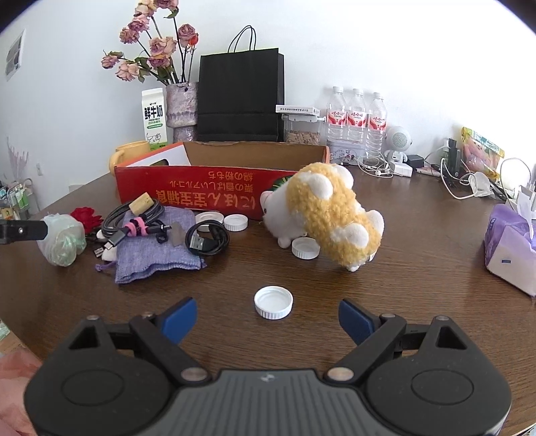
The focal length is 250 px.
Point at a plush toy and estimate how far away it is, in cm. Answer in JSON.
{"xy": [317, 203], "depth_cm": 19.8}
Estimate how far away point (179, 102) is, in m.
0.650
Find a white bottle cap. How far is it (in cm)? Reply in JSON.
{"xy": [272, 300], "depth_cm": 19.5}
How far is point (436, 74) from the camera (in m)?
0.526
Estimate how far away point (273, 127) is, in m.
0.648
